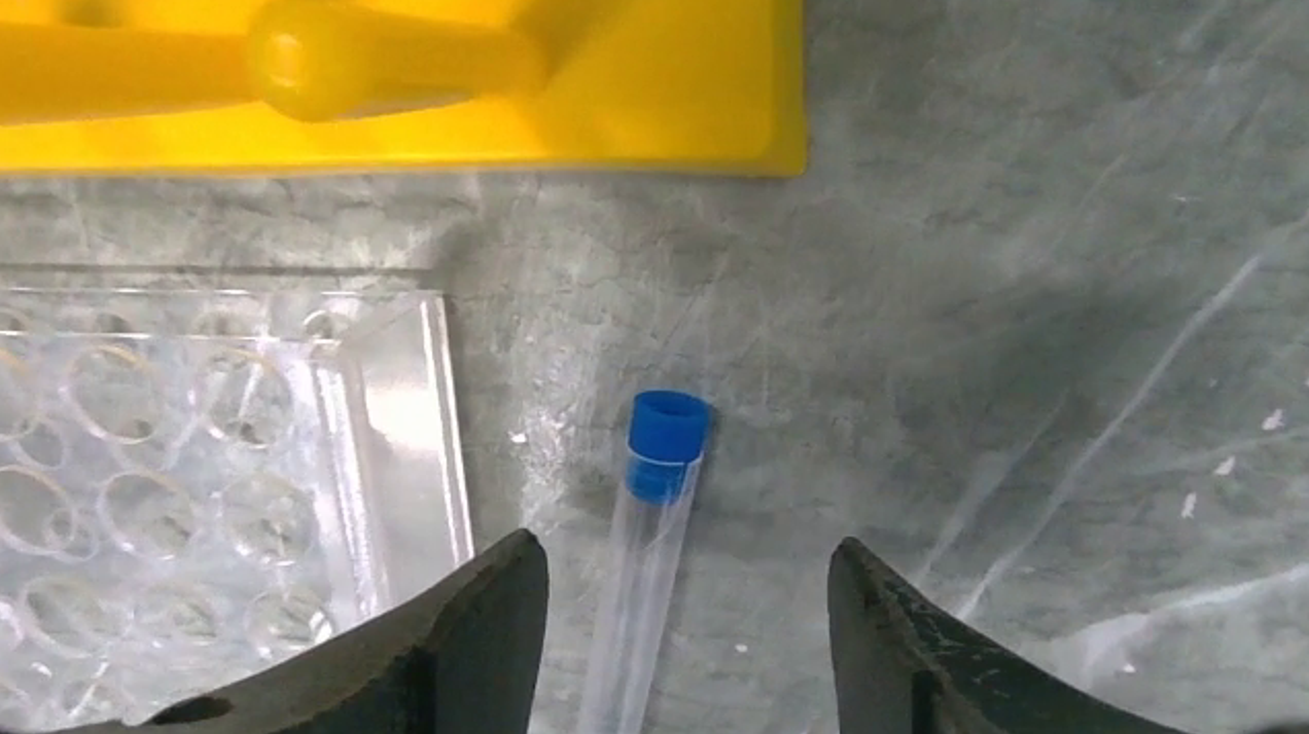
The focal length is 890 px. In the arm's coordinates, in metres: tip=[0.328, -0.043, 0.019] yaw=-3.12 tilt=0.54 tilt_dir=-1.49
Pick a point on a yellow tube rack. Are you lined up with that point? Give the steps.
Yellow tube rack: at (326, 62)
Going straight down, the gripper lands at: (692, 515)
Gap right in the image ≈ -0.018 m
Gap up in the image ≈ 0.071 m
Image right, in the arm's axes = (cos(yaw), sin(yaw)) = (cos(-3.12), sin(-3.12)) = (-1.000, -0.022)
Image up, in the arm's axes = (-sin(yaw), cos(yaw)) = (0.022, -1.000)
Move = gap right × image right + gap up × image up = -0.018 × (-1.000, -0.022) + 0.071 × (0.022, -1.000) = (0.020, -0.071) m
Goal = tip + move = (0.328, -0.043) + (0.020, -0.071) = (0.348, -0.114) m
Distance to move = √(0.020² + (-0.071)²) = 0.074 m
Lined up (within 0.02 m)? 0.074 ≥ 0.02, so no
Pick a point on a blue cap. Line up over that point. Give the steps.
Blue cap: at (669, 428)
Going straight down, the gripper lands at: (692, 515)
Gap right in the image ≈ -0.004 m
Gap up in the image ≈ 0.020 m
Image right, in the arm's axes = (cos(yaw), sin(yaw)) = (cos(-3.12), sin(-3.12)) = (-1.000, -0.022)
Image up, in the arm's axes = (-sin(yaw), cos(yaw)) = (0.022, -1.000)
Move = gap right × image right + gap up × image up = -0.004 × (-1.000, -0.022) + 0.020 × (0.022, -1.000) = (0.004, -0.020) m
Goal = tip + move = (0.328, -0.043) + (0.004, -0.020) = (0.332, -0.063) m
Distance to move = √(0.004² + (-0.020)²) = 0.02040 m
Lined up already (within 0.02 m)? 0.02040 ≥ 0.02, so no
